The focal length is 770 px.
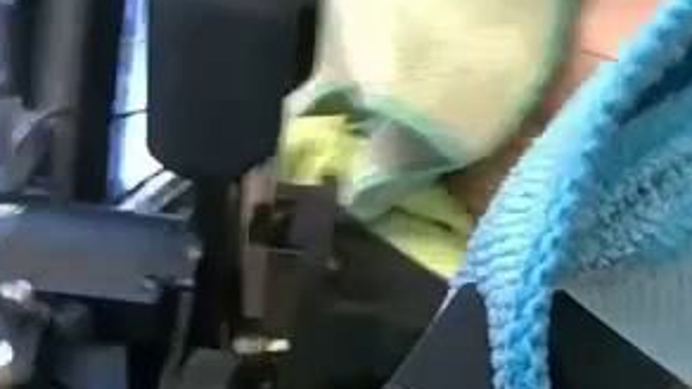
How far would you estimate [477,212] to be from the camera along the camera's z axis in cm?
33.8

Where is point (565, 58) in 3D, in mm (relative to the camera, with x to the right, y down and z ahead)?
(87, -54, 295)

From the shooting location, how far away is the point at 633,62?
0.298 ft

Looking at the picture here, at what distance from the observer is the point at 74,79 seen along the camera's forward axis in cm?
76.4

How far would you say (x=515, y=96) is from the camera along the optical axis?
0.291m

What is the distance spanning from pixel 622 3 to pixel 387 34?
3.54 inches

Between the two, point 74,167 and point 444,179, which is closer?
point 444,179

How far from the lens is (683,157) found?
103 mm

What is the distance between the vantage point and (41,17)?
2.694ft

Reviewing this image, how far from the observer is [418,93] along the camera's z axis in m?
0.289

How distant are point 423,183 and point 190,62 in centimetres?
19.3

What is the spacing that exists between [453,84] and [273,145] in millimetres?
148

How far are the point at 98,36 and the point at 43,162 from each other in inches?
5.28

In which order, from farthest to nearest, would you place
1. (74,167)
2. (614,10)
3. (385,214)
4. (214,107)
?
(74,167) > (385,214) > (614,10) > (214,107)

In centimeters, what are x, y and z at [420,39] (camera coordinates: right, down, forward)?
(3.0, -6.0, 29.7)

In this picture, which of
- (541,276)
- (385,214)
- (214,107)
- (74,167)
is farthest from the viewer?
(74,167)

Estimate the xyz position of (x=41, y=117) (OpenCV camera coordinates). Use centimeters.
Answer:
(-29.9, -7.7, 80.9)

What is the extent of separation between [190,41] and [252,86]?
0.045 ft

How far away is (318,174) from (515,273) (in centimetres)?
25.1

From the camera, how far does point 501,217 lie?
10.2cm

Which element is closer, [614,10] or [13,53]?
[614,10]

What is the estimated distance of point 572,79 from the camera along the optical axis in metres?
0.292

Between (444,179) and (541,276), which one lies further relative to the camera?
(444,179)
